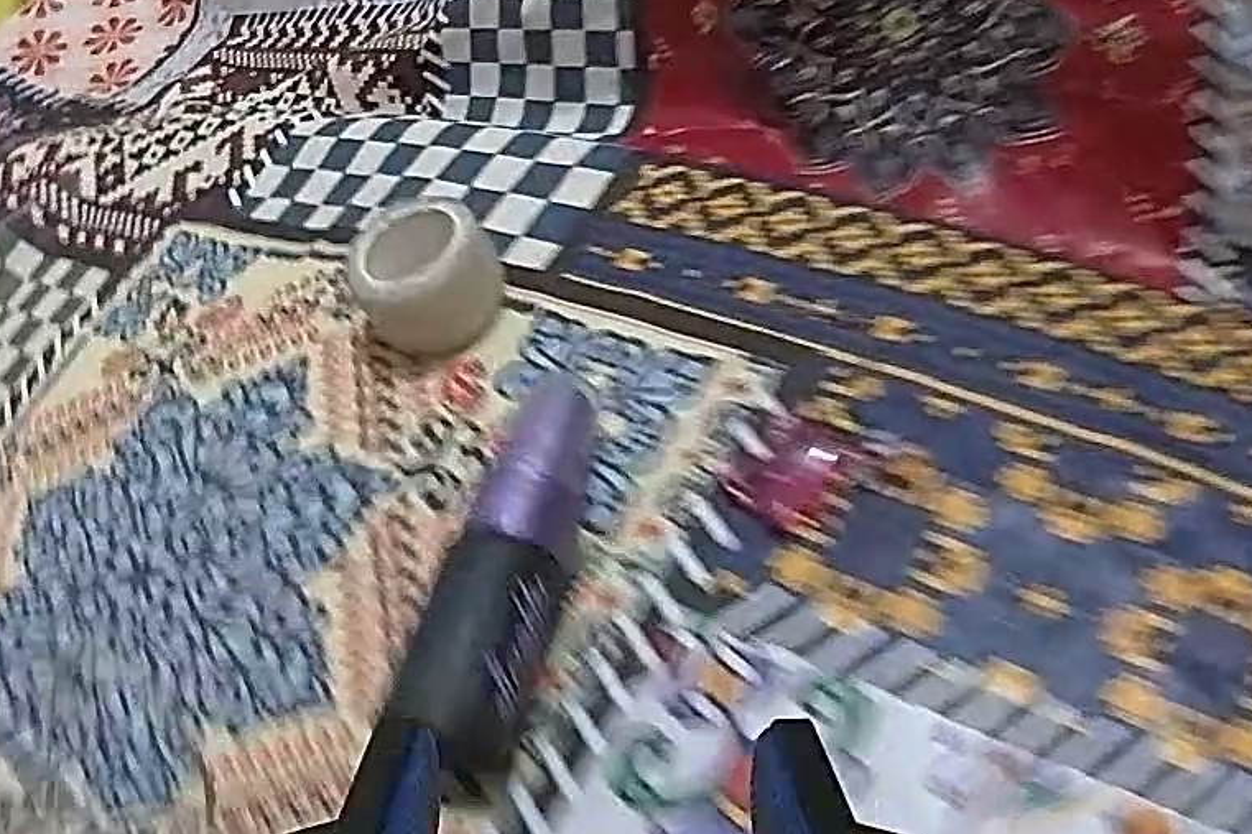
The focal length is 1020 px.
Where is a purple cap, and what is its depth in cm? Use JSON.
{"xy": [533, 486], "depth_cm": 20.7}
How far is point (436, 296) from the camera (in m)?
0.243
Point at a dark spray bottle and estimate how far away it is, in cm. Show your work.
Pixel: (469, 663)
Edges: (445, 556), (564, 596)
Span in pixels = sqrt((564 - 445)^2 + (596 - 556)^2) = 126 px
Real span ≈ 2.5 cm
Distance from the camera = focal length * real span / span in pixels = 1020 * 2.5 / 126 = 20.2 cm
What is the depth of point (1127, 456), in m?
0.189
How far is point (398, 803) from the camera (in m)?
0.101
